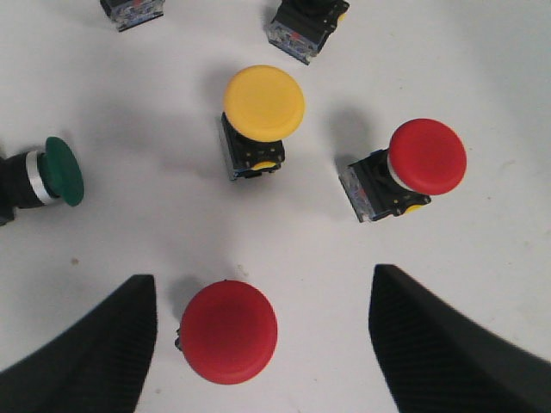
### Work out whether pixel x=379, y=212 or pixel x=161, y=23 is the more distant one.
(1) pixel x=379, y=212
(2) pixel x=161, y=23
(2)

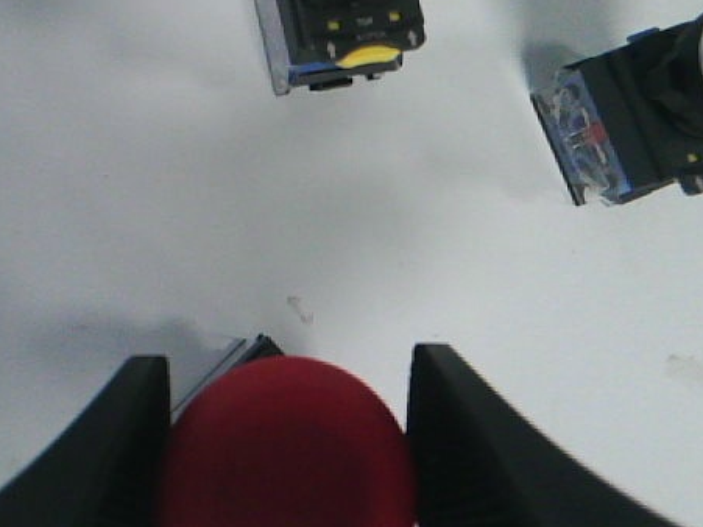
### Work out whether pixel x=231, y=434 or pixel x=106, y=31 is the more distant one.
(1) pixel x=106, y=31
(2) pixel x=231, y=434
(1)

